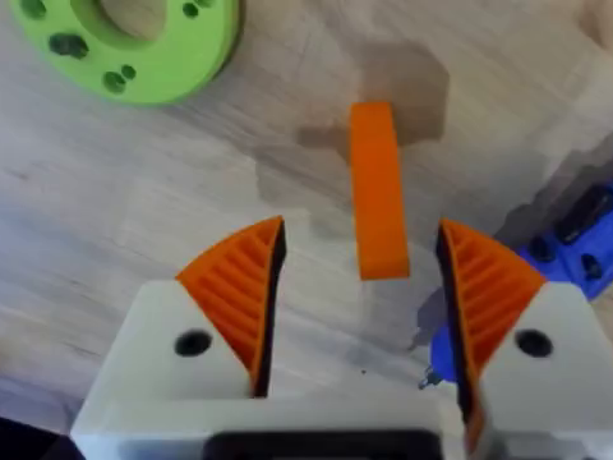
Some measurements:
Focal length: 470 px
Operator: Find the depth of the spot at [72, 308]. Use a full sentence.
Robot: The picture puts the spot at [72, 308] at a depth of 32.6 centimeters.
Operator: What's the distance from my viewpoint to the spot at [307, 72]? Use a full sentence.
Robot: The camera is separated from the spot at [307, 72] by 22.7 centimeters.
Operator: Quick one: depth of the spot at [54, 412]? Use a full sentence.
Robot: The spot at [54, 412] appears at a camera distance of 39.2 centimeters.
